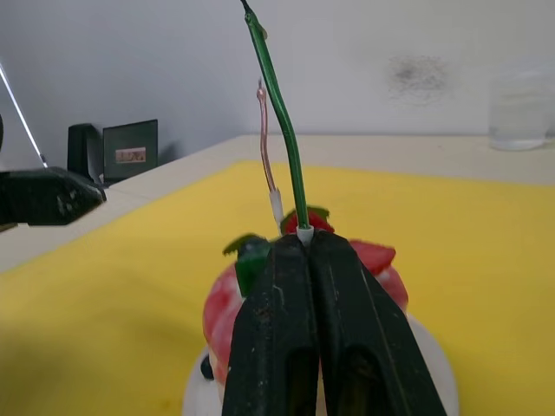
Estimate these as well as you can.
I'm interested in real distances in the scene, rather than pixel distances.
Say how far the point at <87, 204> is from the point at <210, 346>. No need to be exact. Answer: roughly 0.09 metres
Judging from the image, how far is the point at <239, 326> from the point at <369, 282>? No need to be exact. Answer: Roughly 0.03 metres in a straight line.
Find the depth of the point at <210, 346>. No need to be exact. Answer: About 0.13 metres from the camera.
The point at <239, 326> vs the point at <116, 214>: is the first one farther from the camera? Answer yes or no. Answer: No
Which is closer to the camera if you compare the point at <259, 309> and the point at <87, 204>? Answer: The point at <259, 309> is nearer.
